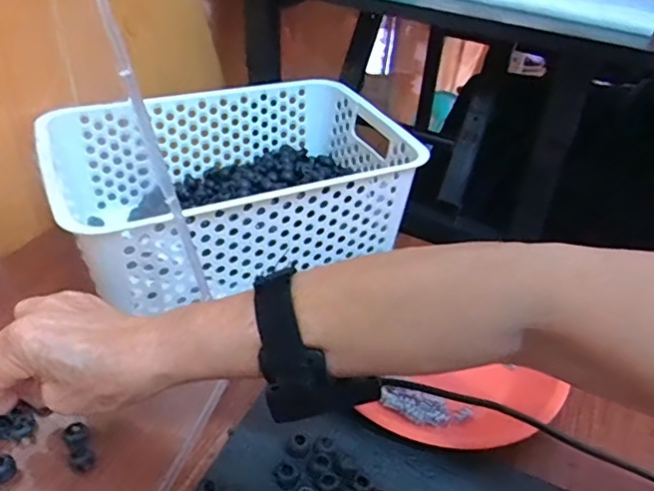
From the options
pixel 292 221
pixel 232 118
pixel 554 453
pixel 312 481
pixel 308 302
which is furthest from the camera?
pixel 232 118

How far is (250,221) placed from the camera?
45.1 cm

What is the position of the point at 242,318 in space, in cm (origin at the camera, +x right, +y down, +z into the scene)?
(-4.5, 3.9, 30.4)

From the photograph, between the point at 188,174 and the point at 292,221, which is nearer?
the point at 292,221

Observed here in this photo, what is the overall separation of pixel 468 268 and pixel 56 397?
0.768 ft

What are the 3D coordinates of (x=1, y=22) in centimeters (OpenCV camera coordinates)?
(-26.0, -17.8, 45.4)

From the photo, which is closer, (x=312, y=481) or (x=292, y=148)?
(x=312, y=481)

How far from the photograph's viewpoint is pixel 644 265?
0.248 m

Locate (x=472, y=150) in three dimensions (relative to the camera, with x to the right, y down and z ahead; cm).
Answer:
(16.4, -10.7, 64.2)

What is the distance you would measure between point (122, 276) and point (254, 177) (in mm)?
206

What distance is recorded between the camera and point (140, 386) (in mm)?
309

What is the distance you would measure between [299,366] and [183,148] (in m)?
0.364

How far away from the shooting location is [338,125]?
633 millimetres

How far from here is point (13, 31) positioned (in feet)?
1.524

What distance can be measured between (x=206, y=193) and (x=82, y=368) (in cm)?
31.6

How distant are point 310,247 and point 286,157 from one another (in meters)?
0.154

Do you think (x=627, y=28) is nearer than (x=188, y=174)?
Yes

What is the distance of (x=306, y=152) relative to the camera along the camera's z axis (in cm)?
65.6

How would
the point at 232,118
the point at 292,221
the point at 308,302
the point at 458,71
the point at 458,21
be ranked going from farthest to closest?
the point at 458,71 → the point at 232,118 → the point at 458,21 → the point at 292,221 → the point at 308,302

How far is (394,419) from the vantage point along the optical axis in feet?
1.271

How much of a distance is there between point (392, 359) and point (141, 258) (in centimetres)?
22.4

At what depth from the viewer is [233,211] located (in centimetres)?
43.7

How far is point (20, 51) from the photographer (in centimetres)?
47.7
